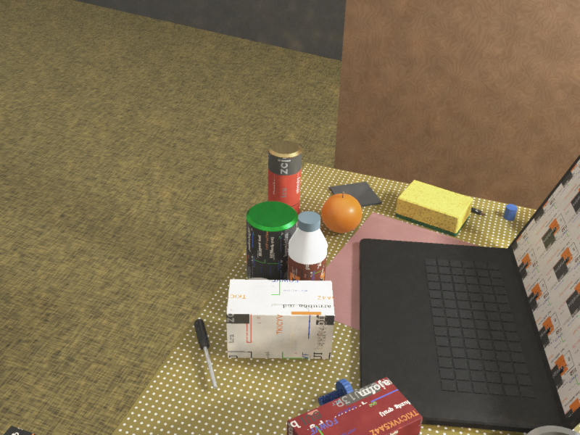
For this image, determine the depth of the cap at (510,212). Round it. -> 45 inches
Of the two, pixel (294,192) and the bolt at (340,391), which one is farther back? -> pixel (294,192)
Is the can at (269,239) less than 20 inches from the camera? -> nope
how much behind the screwdriver at (204,346) is pixel (515,254)
Round it. -> 6 inches
Looking at this photo, what's the depth of pixel (396,310)? Round it. -> 37 inches
